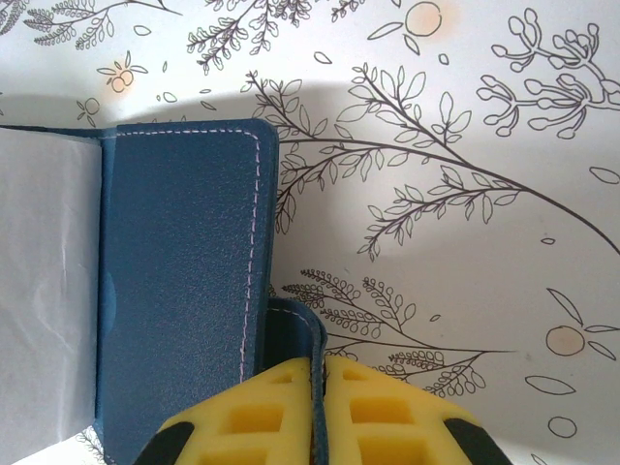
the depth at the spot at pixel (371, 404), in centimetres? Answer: Around 7.1 cm
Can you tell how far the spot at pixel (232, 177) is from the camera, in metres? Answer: Around 0.087 m
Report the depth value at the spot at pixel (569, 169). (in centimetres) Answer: Around 9.1 cm
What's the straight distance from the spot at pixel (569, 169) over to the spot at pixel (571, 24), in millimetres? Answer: Around 34 mm
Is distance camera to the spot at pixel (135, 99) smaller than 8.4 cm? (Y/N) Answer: N
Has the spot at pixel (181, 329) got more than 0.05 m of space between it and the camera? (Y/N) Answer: Y
